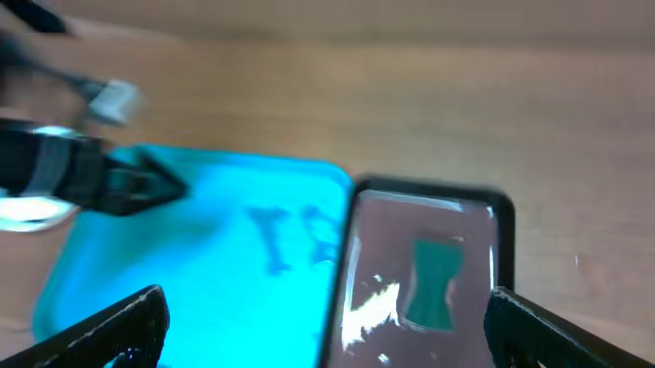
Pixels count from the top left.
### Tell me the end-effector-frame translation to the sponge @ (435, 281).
right 12.3cm, down 18.5cm and forward 22.1cm

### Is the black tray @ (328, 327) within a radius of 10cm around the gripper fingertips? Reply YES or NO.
NO

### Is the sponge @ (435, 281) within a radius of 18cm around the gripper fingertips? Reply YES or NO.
NO

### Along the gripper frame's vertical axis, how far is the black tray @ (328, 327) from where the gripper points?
down 24.4cm

